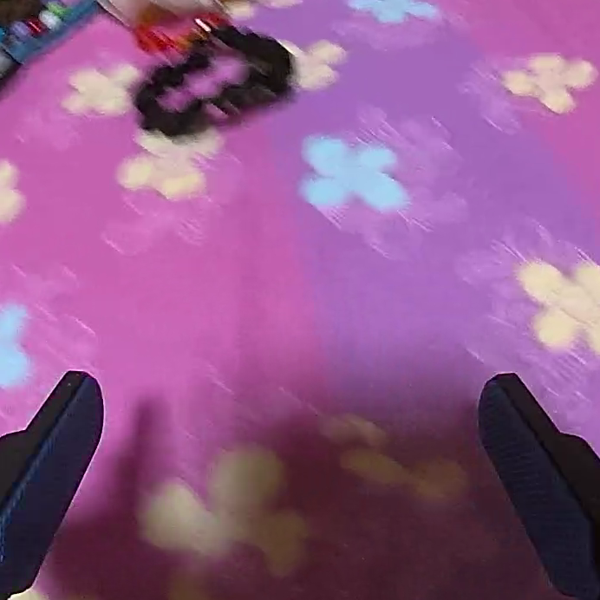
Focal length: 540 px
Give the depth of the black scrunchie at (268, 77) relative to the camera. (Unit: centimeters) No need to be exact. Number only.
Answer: 21
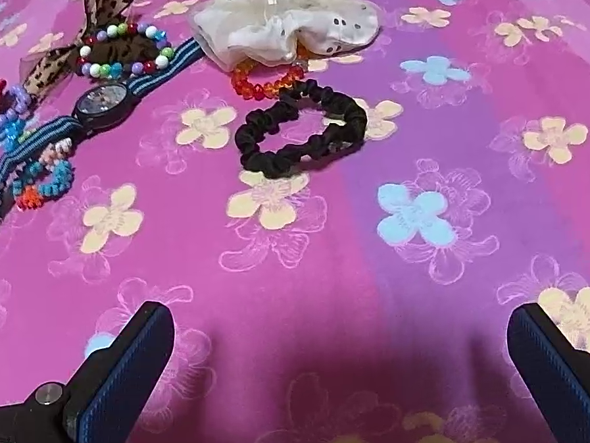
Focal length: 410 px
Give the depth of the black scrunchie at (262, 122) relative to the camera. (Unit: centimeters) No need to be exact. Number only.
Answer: 22
